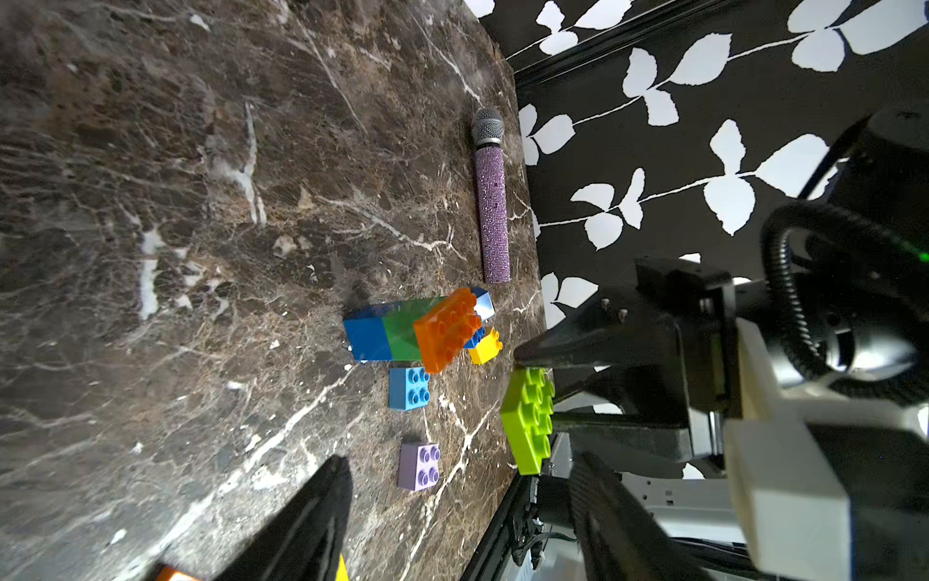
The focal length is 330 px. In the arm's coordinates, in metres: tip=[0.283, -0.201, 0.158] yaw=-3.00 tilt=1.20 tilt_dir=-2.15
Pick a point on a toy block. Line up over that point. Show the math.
Toy block: at (527, 410)
Where the gripper would land: (209, 435)
Error right in the picture: about 0.066 m
Error up in the picture: about 0.012 m
Picture right, in the arm's axes = (cos(yaw), sin(yaw)) = (cos(-3.00), sin(-3.00)) = (-0.990, -0.141)
Picture up, in the arm's axes = (-sin(yaw), cos(yaw)) = (0.141, -0.990)
Move = error right * picture right + error up * picture up = 0.066 * (-0.990, -0.141) + 0.012 * (0.141, -0.990) = (-0.064, -0.021) m
New position = tip + move = (0.283, -0.201) + (-0.064, -0.021) = (0.219, -0.222) m
Distance to move = sqrt((-0.064)^2 + (-0.021)^2) = 0.067 m
Already lined up (within 0.02 m)? 0.067 >= 0.02, so no
